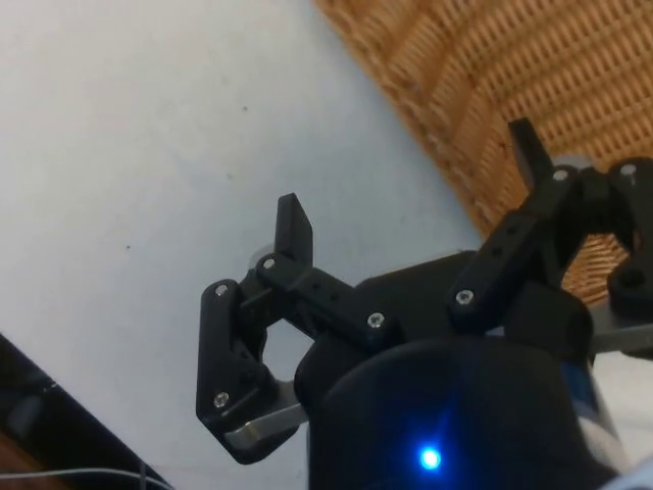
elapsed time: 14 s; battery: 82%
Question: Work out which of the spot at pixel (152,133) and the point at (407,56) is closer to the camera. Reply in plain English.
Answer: Looking at the spot at pixel (152,133) and the point at (407,56), the camera sits closer to the point at (407,56).

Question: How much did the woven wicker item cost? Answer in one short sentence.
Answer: The photo can't show what it cost.

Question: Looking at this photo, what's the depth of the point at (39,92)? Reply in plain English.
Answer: Along the camera's viewing axis, the point at (39,92) is 40.9 cm out.

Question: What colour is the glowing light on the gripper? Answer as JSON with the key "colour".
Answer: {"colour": "blue"}

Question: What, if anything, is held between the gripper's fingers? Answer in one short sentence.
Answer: The gripper isn't holding anything.

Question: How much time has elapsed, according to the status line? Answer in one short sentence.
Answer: The elapsed time is 14 s.

